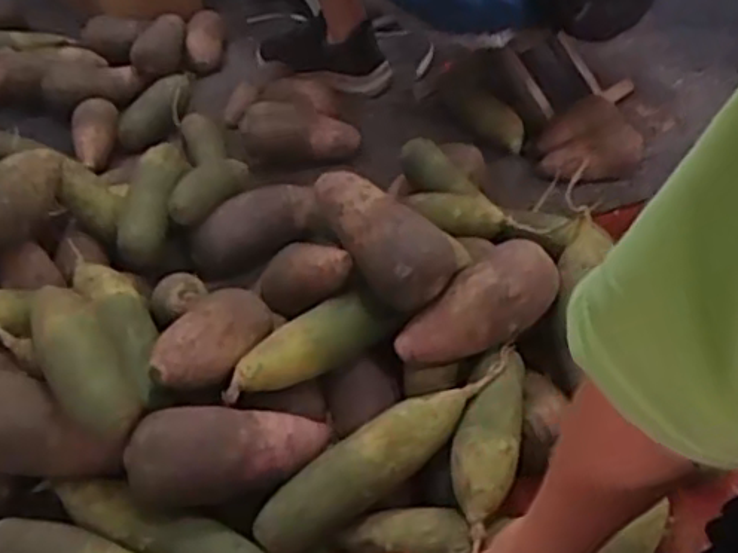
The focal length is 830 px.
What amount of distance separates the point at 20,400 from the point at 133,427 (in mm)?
106

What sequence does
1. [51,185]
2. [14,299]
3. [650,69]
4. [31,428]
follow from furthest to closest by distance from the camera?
[650,69]
[51,185]
[14,299]
[31,428]

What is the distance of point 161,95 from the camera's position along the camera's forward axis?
1354 millimetres

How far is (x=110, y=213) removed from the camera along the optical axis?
1.046 metres

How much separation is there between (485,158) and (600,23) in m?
0.233

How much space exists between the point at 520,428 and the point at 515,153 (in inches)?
21.17

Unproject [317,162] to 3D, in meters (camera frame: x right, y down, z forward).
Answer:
(-0.073, -0.163, 1.194)

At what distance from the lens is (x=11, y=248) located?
0.926 meters

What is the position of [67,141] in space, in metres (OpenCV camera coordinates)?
(-0.478, -0.214, 1.340)

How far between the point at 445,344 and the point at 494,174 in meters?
0.450

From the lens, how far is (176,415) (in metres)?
0.680

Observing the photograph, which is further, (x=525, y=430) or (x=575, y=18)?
(x=575, y=18)

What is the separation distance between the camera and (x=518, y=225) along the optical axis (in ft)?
2.854

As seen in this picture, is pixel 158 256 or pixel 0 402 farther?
pixel 158 256

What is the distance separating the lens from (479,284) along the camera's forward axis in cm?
74.7

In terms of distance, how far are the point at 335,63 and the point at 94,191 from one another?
49.7 cm

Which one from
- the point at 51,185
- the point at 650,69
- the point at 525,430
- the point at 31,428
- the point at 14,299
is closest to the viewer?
the point at 31,428

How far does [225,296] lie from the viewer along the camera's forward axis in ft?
2.524

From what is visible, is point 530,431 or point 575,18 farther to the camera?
point 575,18

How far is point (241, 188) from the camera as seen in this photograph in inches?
42.41

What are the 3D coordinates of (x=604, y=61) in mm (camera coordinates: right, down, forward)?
(395, -360, 1381)

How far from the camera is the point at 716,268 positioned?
25.1 centimetres
